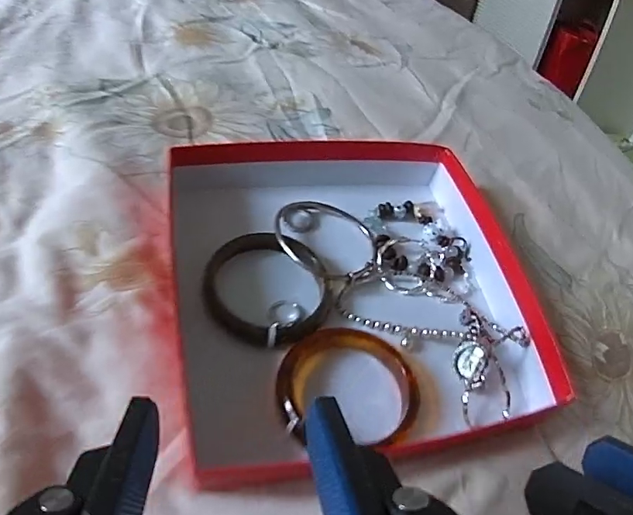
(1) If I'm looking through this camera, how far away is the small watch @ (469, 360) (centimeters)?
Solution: 26.4 cm.
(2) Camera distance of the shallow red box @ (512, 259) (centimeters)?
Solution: 28.4 cm.
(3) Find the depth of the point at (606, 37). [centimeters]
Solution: 122.3 cm.
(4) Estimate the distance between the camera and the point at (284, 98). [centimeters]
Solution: 41.6 cm.
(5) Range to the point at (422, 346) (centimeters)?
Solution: 27.2 cm.
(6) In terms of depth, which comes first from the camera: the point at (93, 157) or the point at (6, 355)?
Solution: The point at (6, 355).
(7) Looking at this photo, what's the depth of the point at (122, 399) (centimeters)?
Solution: 21.5 cm.
